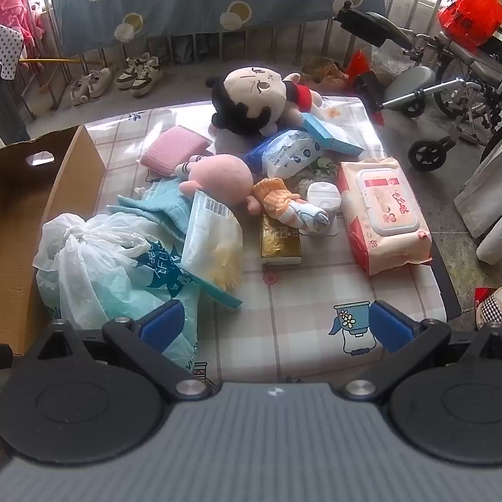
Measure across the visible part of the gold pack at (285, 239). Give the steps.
Physical size ≈ 5.6 cm
Edge pixels: (259, 240), (300, 239)
Apparent size = √((300 - 259)² + (240 - 239)²) = 41 px
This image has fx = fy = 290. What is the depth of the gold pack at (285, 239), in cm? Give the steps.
Depth = focal length · physical size / apparent size = 290 · 5.6 / 41 = 39.6 cm
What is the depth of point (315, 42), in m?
1.335
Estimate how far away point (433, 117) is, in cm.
129.3
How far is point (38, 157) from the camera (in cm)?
42.8
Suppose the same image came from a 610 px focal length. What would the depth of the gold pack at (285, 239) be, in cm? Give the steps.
Depth = focal length · physical size / apparent size = 610 · 5.6 / 41 = 83.3 cm
